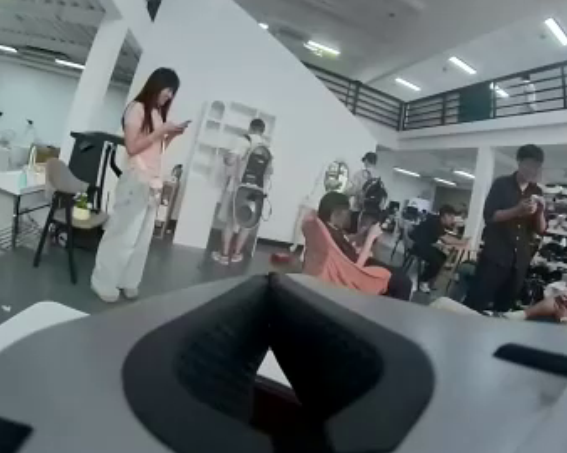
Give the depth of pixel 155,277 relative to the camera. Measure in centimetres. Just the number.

212.0

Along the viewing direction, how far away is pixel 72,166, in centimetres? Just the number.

177.3

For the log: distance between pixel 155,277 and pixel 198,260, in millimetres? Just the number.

665

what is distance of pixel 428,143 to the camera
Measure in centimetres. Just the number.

490.1

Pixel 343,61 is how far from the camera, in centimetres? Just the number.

767.3

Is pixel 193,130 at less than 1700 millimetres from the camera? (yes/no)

No.

